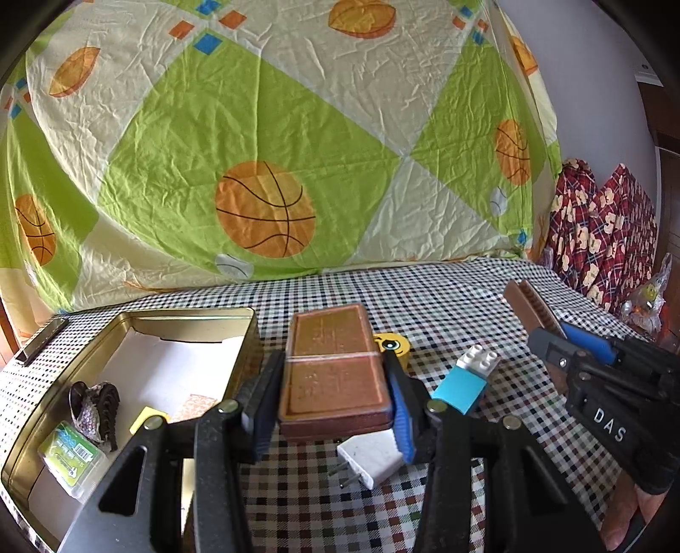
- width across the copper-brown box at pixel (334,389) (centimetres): 4.2
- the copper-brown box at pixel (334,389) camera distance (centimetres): 9.5
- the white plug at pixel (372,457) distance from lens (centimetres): 13.9
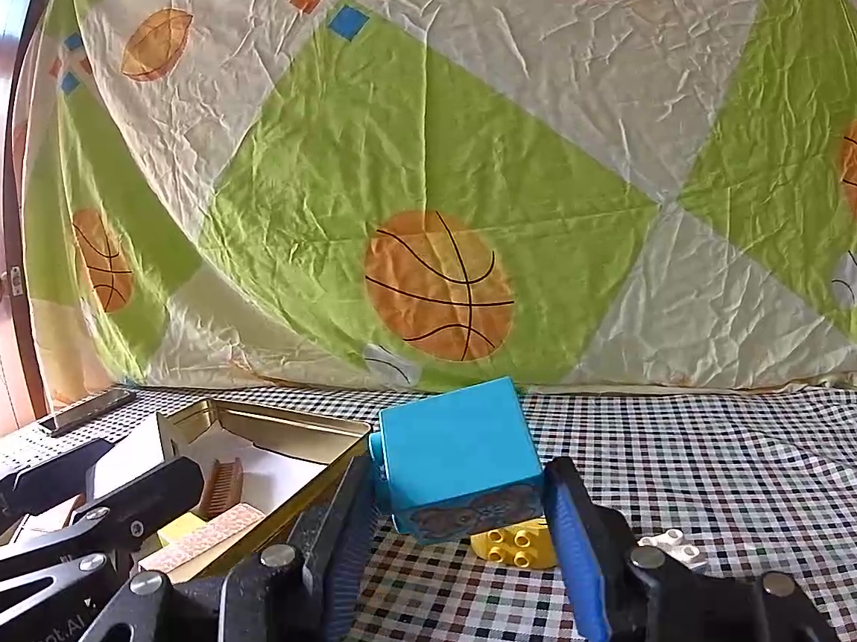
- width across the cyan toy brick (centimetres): 3.7
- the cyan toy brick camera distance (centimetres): 11.2
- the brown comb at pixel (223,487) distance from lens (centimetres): 30.1
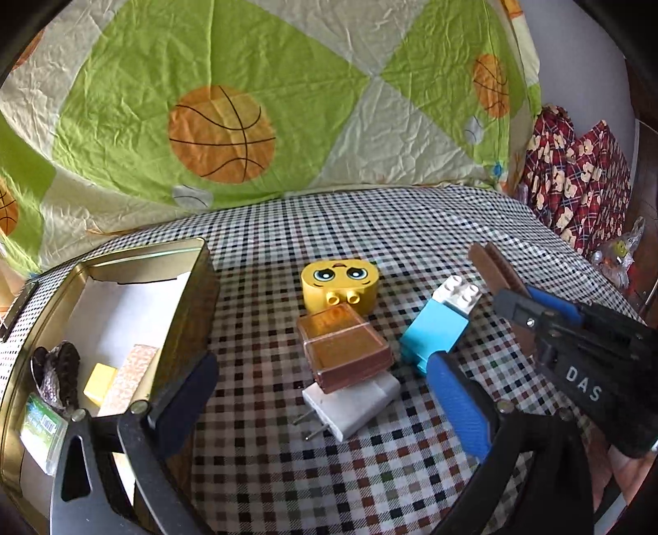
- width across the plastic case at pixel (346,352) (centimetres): 4.3
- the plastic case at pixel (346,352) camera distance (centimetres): 13.3
